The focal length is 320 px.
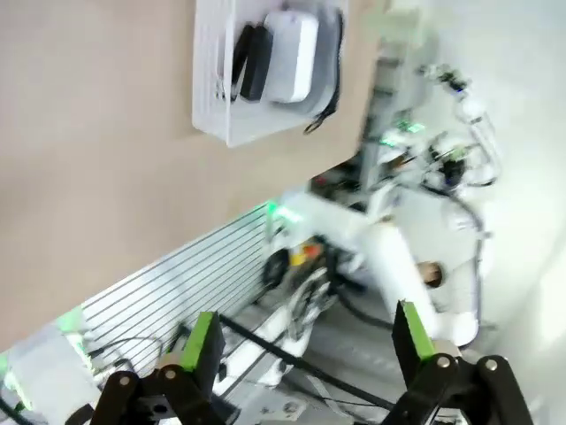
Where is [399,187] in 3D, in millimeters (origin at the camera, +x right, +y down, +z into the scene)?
(956, -363, 2653)

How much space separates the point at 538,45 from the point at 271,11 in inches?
124.80

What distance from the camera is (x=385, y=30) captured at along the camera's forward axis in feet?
2.120

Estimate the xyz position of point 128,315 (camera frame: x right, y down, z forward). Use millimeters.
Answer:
(-341, 184, 604)

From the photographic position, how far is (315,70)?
47.4cm

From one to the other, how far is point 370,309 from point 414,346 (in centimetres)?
389.1

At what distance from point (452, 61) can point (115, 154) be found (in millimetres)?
3390

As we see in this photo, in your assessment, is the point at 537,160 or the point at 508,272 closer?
the point at 537,160

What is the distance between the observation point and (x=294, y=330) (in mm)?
1273

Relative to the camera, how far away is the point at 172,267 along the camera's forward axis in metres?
0.692

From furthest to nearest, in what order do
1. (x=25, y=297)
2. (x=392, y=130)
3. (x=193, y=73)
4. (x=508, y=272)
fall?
(x=508, y=272) → (x=392, y=130) → (x=193, y=73) → (x=25, y=297)

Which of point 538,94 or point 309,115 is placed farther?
point 538,94

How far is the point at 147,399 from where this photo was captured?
0.281ft

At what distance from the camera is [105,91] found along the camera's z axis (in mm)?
276

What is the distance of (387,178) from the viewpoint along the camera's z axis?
7.708ft

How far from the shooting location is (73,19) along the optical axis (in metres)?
0.206

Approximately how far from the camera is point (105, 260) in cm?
35.7

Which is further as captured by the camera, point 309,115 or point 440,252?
point 440,252

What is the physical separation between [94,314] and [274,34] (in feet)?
1.907

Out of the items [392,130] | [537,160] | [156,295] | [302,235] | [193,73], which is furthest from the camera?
[537,160]

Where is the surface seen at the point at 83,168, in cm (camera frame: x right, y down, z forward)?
(-22.1, -6.5, 29.0)

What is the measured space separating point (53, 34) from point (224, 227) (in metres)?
0.646

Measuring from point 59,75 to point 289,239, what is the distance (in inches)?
33.18
